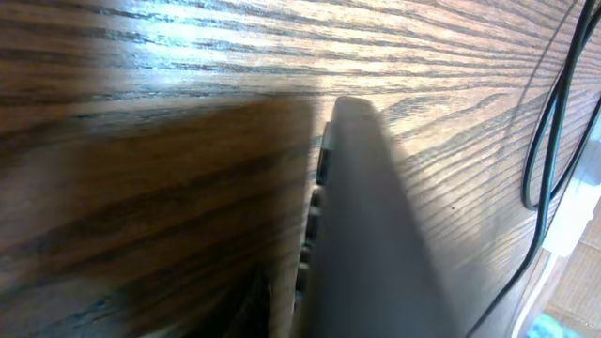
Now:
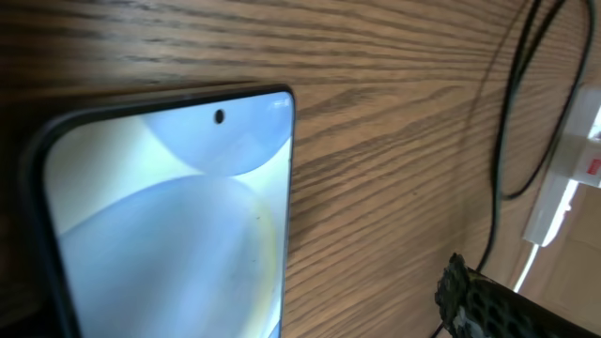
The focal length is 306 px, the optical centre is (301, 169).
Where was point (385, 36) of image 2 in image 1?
[442, 39]
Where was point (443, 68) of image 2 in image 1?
[492, 74]
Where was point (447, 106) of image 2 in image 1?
[491, 115]
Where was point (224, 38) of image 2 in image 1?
[283, 42]
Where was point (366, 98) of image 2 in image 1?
[418, 108]
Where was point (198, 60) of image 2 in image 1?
[253, 68]
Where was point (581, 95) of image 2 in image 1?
out of view
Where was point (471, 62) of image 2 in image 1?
[518, 67]
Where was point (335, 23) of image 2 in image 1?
[396, 25]
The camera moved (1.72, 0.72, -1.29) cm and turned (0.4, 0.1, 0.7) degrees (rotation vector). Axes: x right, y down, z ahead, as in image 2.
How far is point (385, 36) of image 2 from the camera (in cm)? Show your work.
In image 1: (442, 39)
Lens distortion: small
Corrected for the turn = (442, 39) rotated by (-0.4, -0.1, -0.7) degrees = (439, 40)
Disparity in x = 439 - 385 = 54 px
Pixels from centre = 439 - 301 = 138 px
Depth = (focal length * move right - pixels from centre * move ahead) / disparity = (306 * 1.72 - 138 * (-1.29)) / 54 = (526.32 - (-178.02)) / 54 = 704.34 / 54 = 13.0 cm
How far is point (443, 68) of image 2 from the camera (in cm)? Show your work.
In image 1: (492, 74)
Lens distortion: small
Corrected for the turn = (492, 74) rotated by (-0.4, -0.1, -0.7) degrees = (490, 74)
Disparity in x = 490 - 443 = 47 px
Pixels from centre = 490 - 301 = 189 px
Depth = (focal length * move right - pixels from centre * move ahead) / disparity = (306 * 1.72 - 189 * (-1.29)) / 47 = (526.32 - (-243.81)) / 47 = 770.13 / 47 = 16.4 cm
